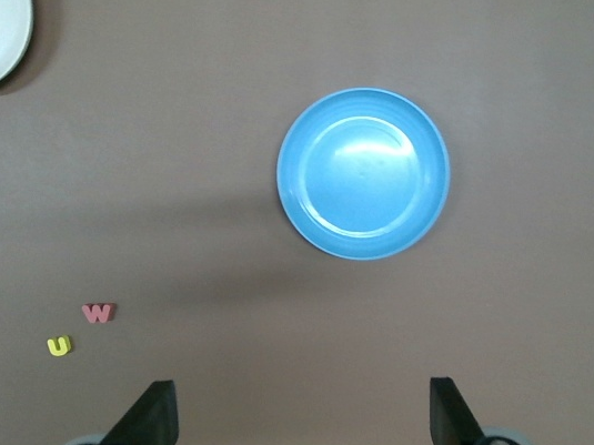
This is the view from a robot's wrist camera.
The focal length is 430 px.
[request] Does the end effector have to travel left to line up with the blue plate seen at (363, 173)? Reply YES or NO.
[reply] NO
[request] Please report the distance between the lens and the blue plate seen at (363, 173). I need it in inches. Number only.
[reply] 20.1
